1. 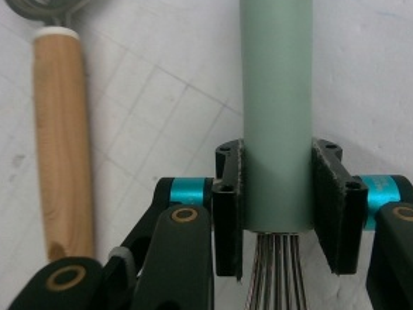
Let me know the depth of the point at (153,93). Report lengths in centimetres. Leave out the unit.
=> 13.9
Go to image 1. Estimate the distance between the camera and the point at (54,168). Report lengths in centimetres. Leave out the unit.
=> 13.4
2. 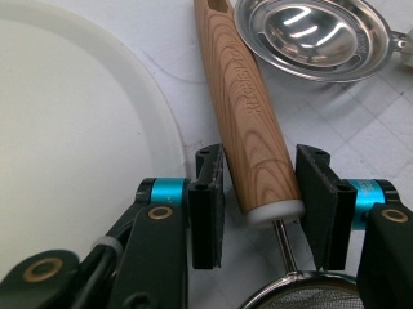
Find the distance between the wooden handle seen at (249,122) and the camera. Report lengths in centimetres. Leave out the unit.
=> 9.5
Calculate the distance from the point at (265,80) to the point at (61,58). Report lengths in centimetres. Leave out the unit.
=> 8.9
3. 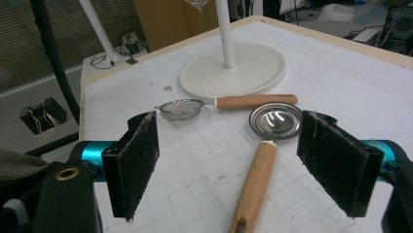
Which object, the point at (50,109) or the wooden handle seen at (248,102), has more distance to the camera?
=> point at (50,109)
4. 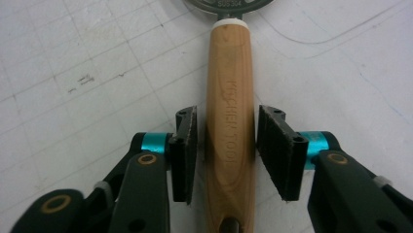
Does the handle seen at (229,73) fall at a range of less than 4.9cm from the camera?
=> no
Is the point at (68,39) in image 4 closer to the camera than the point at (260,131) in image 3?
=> yes
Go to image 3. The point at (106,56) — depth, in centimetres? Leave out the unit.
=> 229.2
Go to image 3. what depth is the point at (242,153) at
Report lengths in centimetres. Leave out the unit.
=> 26.4
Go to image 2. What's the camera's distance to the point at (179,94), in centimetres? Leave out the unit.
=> 12.8
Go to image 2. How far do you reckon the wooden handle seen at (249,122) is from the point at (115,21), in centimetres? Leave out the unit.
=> 9.8
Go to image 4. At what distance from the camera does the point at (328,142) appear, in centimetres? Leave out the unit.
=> 7.2
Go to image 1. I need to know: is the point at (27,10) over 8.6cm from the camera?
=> yes
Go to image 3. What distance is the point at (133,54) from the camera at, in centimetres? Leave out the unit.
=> 213.1
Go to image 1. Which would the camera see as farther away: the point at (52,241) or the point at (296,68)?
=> point at (52,241)
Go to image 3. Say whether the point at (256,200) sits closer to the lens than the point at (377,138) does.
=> yes
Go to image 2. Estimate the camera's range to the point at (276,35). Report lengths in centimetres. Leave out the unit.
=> 12.1
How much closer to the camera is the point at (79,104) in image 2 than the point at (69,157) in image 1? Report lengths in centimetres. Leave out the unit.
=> 2.0
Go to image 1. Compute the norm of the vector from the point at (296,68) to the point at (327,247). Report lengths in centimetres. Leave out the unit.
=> 5.1
